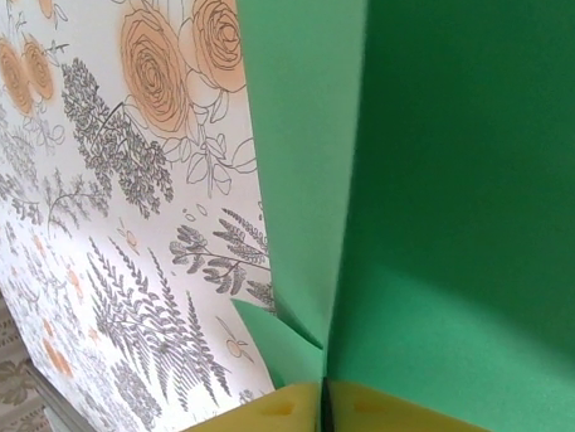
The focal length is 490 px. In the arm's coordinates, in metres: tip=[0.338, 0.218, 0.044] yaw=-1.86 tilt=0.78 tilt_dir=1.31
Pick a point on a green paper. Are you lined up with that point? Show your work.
Green paper: at (527, 54)
Where the gripper would land if lowered straight down: (409, 331)
Gap right in the image ≈ 0.016 m
Gap up in the image ≈ 0.061 m
Image right, in the arm's axes = (cos(yaw), sin(yaw)) = (cos(-1.86), sin(-1.86)) = (-0.285, -0.958)
Image up, in the arm's axes = (-sin(yaw), cos(yaw)) = (0.958, -0.285)
Move = gap right × image right + gap up × image up = 0.016 × (-0.285, -0.958) + 0.061 × (0.958, -0.285) = (0.054, -0.033) m
Goal = tip + move = (0.338, 0.218) + (0.054, -0.033) = (0.392, 0.185) m
Distance to move = √(0.054² + (-0.033)²) = 0.063 m
Lined up (within 0.02 m)? 0.063 ≥ 0.02, so no
